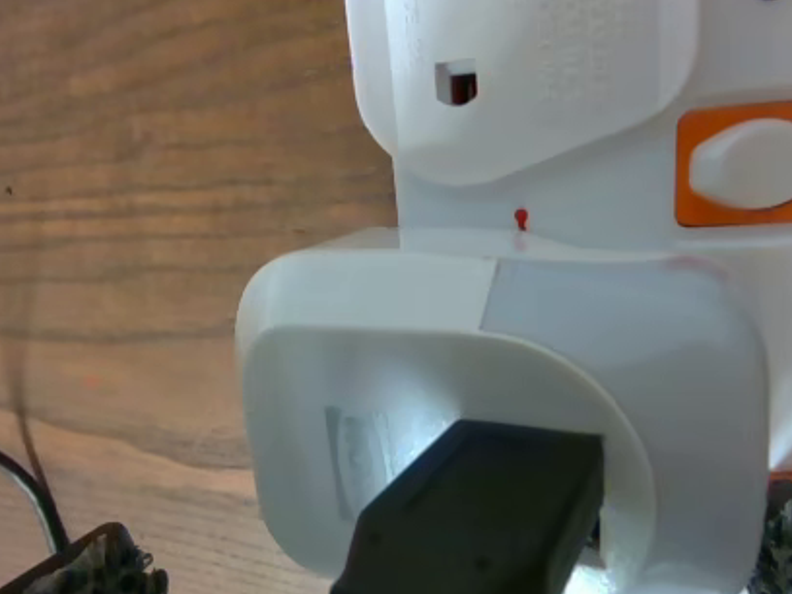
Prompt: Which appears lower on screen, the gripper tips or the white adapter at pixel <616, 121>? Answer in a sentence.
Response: The gripper tips are lower in the shot.

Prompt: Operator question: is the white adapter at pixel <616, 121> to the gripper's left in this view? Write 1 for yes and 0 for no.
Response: 0

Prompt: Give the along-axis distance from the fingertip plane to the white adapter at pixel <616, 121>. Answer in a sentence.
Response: Ignoring sideways offset, the white adapter at pixel <616, 121> is ahead of the fingertips along the tool axis by 0.015 m.

